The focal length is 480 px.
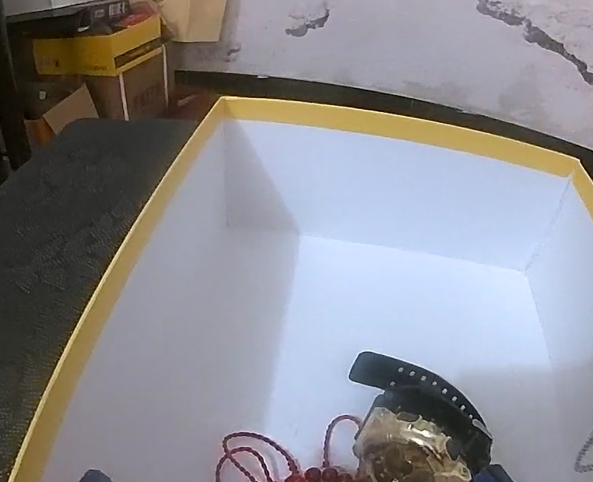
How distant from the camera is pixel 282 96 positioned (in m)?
1.661

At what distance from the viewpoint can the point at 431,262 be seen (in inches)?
13.48

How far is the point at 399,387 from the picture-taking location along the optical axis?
0.720 ft

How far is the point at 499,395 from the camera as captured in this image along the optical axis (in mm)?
256

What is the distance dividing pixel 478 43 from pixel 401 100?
0.339 meters

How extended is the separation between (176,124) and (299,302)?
30.5 cm

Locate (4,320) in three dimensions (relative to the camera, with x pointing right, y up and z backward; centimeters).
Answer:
(-19.8, -4.5, -27.7)

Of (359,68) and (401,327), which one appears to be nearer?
(401,327)

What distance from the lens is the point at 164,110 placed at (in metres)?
1.446

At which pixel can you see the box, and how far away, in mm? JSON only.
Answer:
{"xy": [163, 335], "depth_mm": 217}

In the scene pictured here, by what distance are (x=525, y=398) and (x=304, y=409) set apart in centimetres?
13.7

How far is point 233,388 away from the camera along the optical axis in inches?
9.80

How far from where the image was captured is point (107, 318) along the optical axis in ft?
0.535

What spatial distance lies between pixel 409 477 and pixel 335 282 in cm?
15.4

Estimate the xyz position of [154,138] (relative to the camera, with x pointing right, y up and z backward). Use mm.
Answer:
(-147, 112, -485)

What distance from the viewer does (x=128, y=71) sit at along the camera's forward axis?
1178 millimetres

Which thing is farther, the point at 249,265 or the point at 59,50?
the point at 59,50

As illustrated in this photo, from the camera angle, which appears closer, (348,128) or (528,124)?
(348,128)
